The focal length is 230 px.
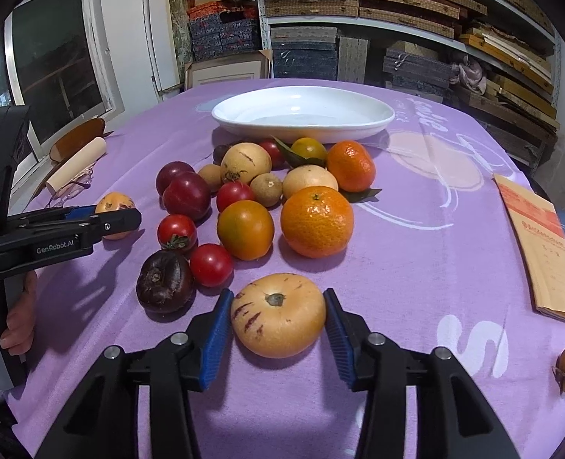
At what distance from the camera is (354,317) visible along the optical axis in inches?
3.48

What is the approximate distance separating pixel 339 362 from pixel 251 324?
41mm

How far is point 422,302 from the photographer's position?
0.420 ft

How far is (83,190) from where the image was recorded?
26.2 cm

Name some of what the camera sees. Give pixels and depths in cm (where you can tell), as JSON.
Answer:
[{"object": "brown booklet", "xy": [537, 245]}, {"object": "white oval dish", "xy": [303, 113], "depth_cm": 34.2}, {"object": "shrivelled dark fruit", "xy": [165, 281], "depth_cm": 12.4}]

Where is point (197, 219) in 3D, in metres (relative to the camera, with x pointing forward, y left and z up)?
(0.180, 0.068, 0.008)

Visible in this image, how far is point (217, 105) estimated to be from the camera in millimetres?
304

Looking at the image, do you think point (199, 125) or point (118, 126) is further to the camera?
point (118, 126)

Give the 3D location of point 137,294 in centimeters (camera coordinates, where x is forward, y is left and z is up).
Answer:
(12.2, 9.1, -4.0)

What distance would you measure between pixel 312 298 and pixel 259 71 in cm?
144.8

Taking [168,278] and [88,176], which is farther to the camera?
[88,176]

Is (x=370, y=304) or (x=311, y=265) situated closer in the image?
(x=370, y=304)

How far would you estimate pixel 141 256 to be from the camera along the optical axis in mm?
166

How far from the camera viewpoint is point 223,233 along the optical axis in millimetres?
145

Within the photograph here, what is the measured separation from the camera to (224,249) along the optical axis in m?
0.15

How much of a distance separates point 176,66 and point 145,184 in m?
1.61

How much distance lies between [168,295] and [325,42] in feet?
4.78

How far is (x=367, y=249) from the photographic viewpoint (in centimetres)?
16.1
